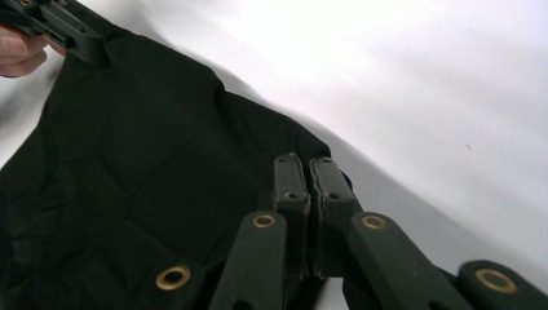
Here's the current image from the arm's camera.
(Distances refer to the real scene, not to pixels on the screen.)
point (163, 240) ↔ point (233, 31) distance - 13.8 centimetres
point (419, 203) ↔ point (318, 238) distance - 4.9 centimetres
point (163, 150) ↔ point (325, 39) distance - 11.2 centimetres
point (318, 238) distance from lens - 7.7 centimetres
